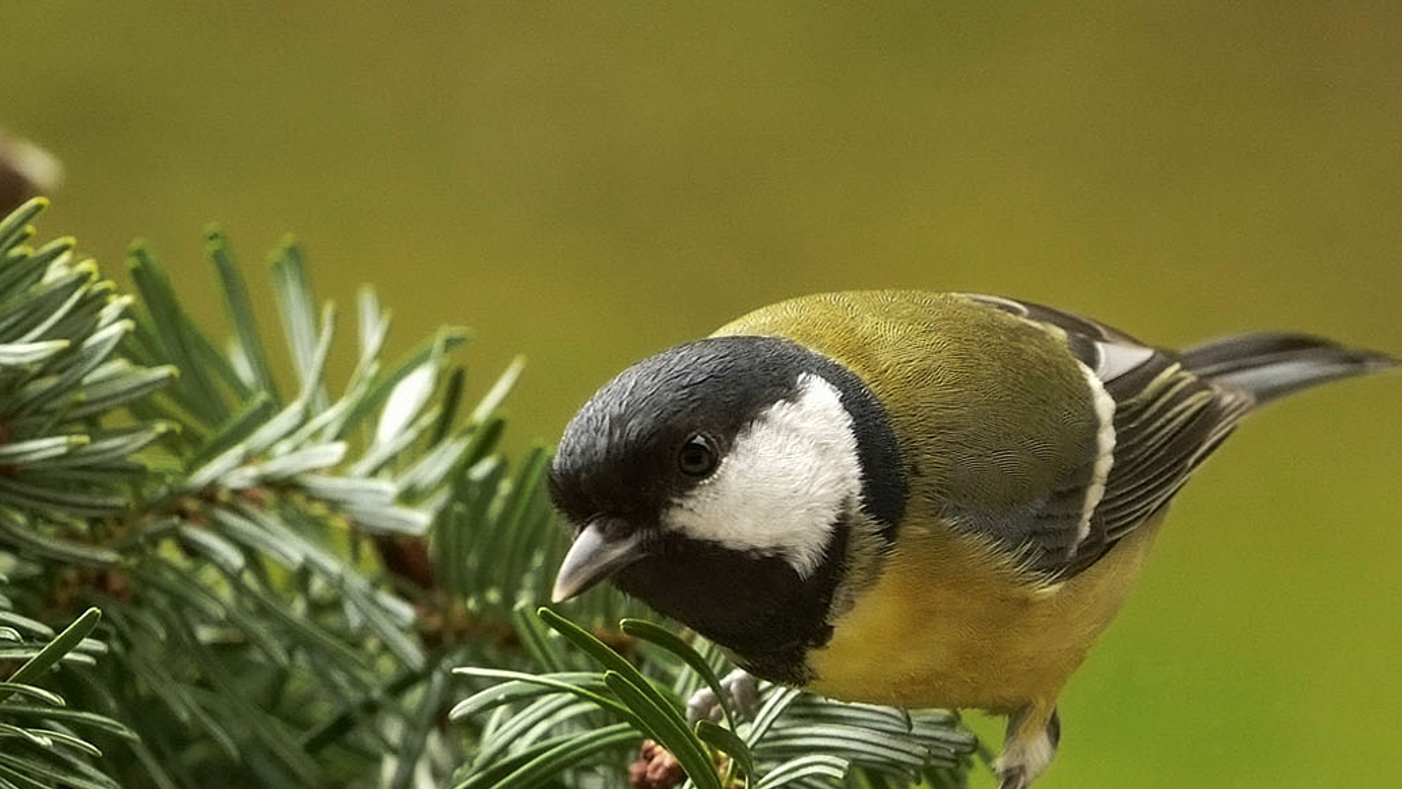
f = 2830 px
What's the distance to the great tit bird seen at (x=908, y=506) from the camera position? 38.8 centimeters
